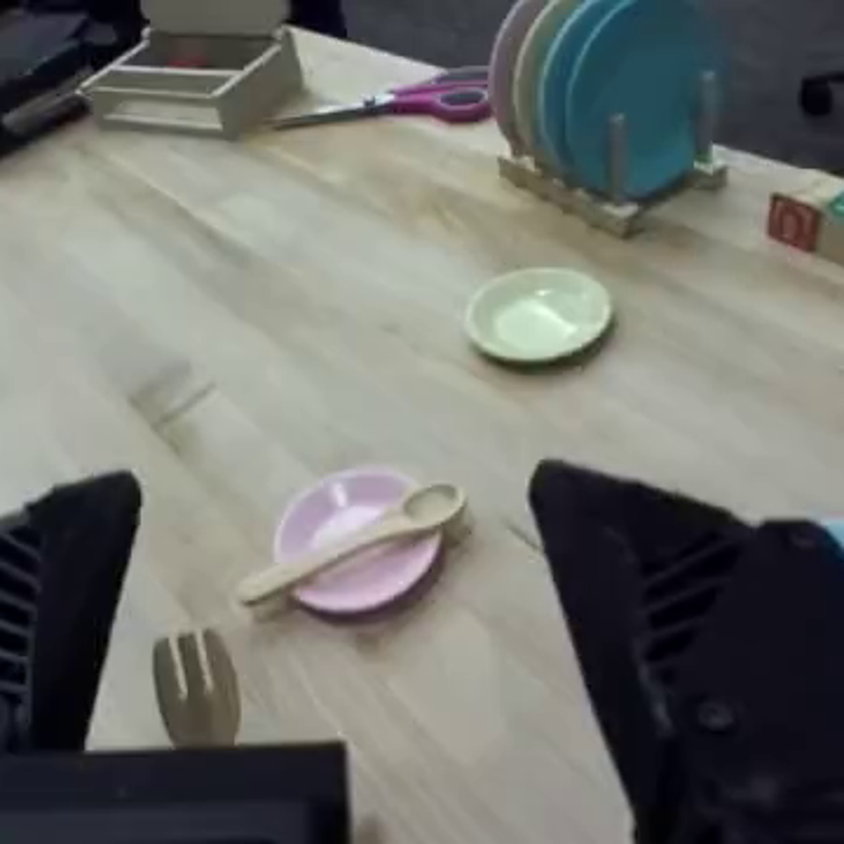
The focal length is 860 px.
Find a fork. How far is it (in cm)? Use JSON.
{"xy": [191, 655], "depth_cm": 26.6}
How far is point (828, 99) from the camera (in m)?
2.064
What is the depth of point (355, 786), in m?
0.321
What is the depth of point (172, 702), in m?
0.265
